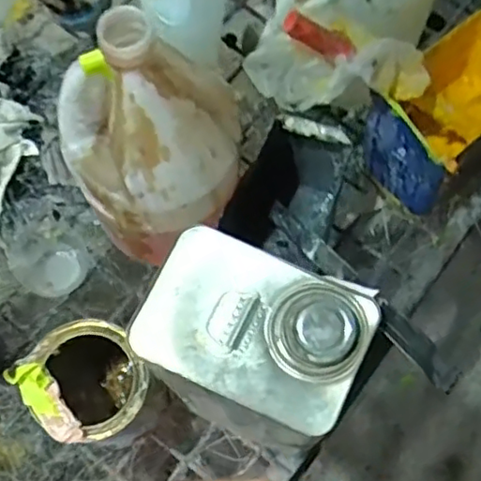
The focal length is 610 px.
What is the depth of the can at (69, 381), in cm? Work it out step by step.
Edges: (4, 378), (151, 378)
Physical size ≈ 14.1 cm
Size in pixels = 151 - 4 = 147 px
Distance from the camera = focal length · physical size / size in pixels = 610 · 14.1 / 147 = 58.5 cm
